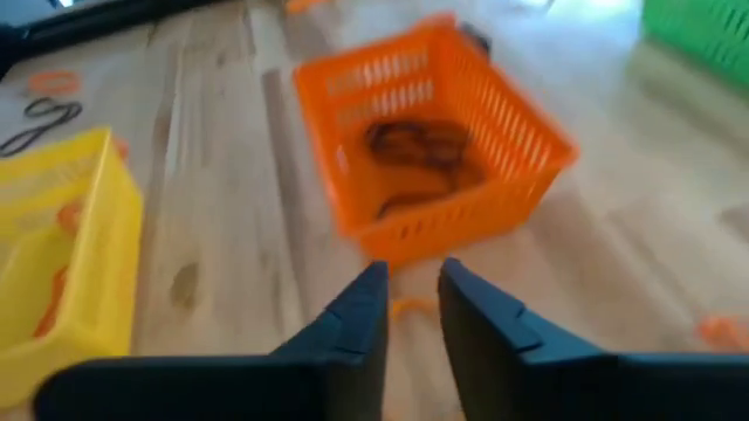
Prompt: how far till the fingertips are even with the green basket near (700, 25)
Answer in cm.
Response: about 19.1 cm

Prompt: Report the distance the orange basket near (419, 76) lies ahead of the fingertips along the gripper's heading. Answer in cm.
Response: about 19.5 cm

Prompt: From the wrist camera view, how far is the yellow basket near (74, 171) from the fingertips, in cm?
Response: about 26.2 cm

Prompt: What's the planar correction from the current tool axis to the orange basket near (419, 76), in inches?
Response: right: 0.6 in, then up: 2.0 in

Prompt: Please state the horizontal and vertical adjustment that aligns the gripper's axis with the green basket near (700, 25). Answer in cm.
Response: right: 20.6 cm, then up: 8.4 cm

